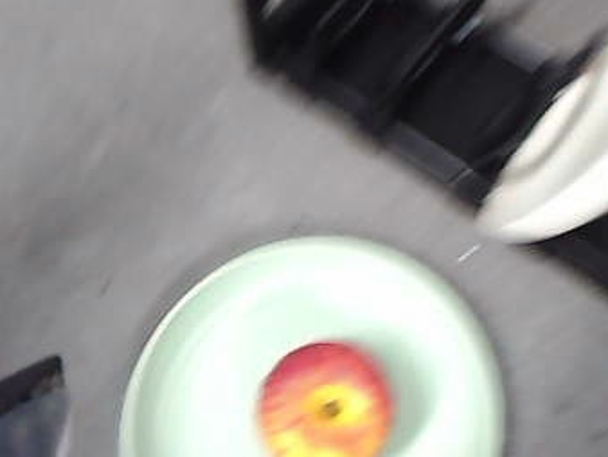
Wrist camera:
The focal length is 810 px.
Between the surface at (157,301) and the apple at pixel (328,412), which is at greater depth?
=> surface at (157,301)
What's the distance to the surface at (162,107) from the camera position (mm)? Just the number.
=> 546
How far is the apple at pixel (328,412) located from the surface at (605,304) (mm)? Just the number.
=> 192
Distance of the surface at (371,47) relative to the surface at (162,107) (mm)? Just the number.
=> 145
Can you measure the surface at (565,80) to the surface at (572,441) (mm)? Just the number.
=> 200
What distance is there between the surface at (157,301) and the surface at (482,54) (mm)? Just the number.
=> 265
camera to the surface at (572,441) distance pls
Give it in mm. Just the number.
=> 446
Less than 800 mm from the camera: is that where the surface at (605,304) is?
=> yes
